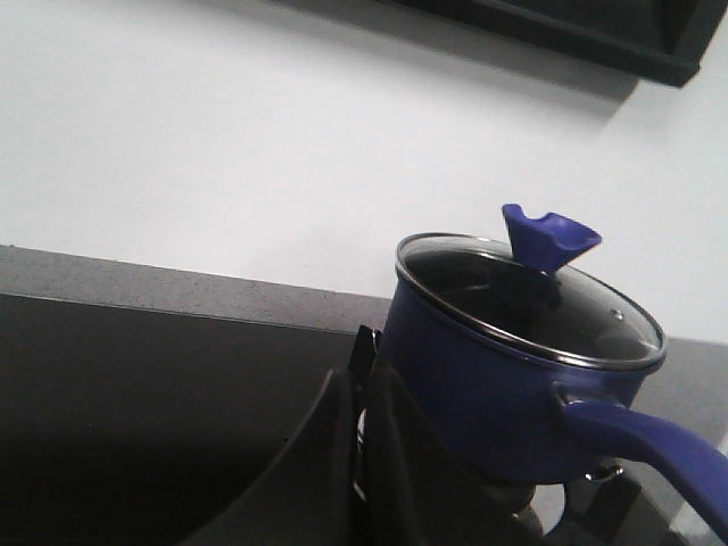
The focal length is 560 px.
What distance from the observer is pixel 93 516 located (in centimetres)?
30.4

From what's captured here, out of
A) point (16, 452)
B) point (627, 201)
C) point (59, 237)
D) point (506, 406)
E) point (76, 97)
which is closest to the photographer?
point (506, 406)

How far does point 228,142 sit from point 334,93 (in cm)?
11.4

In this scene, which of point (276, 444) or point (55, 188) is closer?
point (276, 444)

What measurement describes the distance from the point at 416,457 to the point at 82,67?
525mm

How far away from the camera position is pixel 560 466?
30.5cm

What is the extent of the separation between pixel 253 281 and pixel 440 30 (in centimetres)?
31.8

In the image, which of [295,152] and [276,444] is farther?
[295,152]

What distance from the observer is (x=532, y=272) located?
0.36 metres

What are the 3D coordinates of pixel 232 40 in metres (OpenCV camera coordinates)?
(-0.119, -0.189, 0.508)

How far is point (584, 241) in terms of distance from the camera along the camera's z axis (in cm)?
33.0

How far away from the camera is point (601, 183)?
64.3 cm

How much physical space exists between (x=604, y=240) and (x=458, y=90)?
26.2 centimetres

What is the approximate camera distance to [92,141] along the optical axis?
52.0 cm

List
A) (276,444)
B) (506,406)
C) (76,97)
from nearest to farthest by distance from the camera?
(506,406) < (276,444) < (76,97)

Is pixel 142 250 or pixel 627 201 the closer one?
pixel 142 250

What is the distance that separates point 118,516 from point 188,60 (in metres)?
0.37

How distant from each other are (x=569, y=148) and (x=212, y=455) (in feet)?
1.57

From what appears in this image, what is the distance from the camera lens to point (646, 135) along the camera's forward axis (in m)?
0.63

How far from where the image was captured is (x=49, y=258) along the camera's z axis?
21.35 inches

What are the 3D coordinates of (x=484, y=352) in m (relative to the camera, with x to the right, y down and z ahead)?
(0.062, 0.052, 0.290)

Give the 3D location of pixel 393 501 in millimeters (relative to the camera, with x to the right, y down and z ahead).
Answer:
(3, 30, 67)

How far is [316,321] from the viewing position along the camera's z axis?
557 mm
